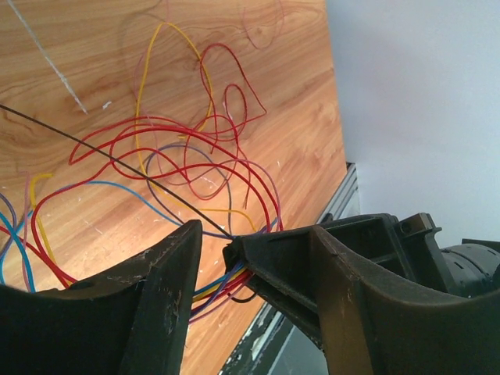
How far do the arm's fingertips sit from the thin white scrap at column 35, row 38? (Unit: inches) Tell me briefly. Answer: 7.9 inches from the fingertips.
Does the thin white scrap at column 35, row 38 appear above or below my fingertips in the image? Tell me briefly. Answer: The thin white scrap at column 35, row 38 appears above the fingertips in the image.
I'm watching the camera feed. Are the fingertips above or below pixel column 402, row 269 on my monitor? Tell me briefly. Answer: The fingertips appear above pixel column 402, row 269 in the photo.
